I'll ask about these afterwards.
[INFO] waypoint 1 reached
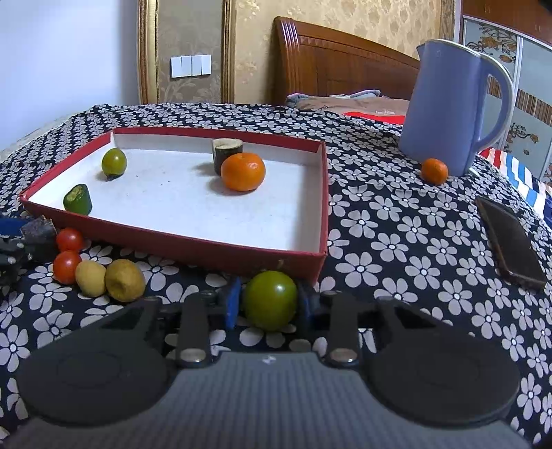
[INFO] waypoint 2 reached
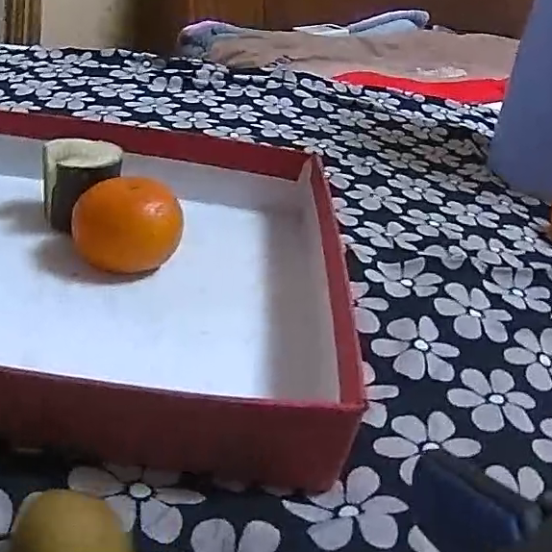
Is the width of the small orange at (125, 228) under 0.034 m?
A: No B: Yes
A: No
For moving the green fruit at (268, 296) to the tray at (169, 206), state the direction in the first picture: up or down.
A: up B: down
A: up
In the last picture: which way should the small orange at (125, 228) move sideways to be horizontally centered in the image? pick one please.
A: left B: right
B: right
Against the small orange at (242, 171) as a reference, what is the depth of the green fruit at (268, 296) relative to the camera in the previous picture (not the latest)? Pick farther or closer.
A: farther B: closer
B: closer
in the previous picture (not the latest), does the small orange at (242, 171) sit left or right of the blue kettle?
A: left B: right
A: left
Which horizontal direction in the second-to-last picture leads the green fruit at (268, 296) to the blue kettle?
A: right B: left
A: right
